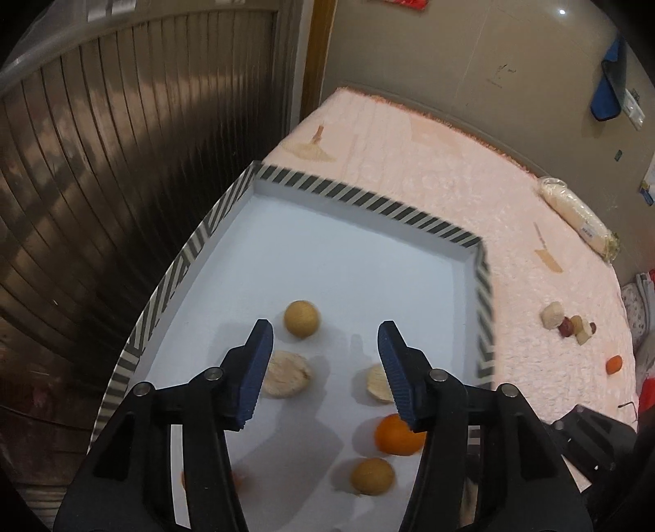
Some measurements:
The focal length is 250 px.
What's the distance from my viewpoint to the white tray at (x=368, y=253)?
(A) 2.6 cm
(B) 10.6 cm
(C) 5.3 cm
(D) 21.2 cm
D
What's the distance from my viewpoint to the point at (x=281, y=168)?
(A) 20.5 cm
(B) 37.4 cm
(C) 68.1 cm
A
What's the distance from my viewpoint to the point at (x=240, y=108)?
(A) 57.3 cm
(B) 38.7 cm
B
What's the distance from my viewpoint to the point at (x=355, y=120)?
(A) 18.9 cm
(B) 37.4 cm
B
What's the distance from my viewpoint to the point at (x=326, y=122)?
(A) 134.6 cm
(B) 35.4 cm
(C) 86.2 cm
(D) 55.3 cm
B
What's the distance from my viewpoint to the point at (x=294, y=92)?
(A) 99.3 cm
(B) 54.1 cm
B
